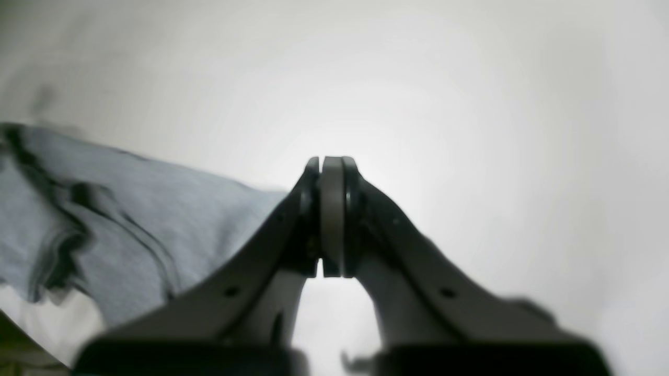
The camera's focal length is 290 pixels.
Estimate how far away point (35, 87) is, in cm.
38.7
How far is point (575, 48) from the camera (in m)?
0.243
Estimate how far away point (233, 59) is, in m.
0.322
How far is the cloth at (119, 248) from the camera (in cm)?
28.6
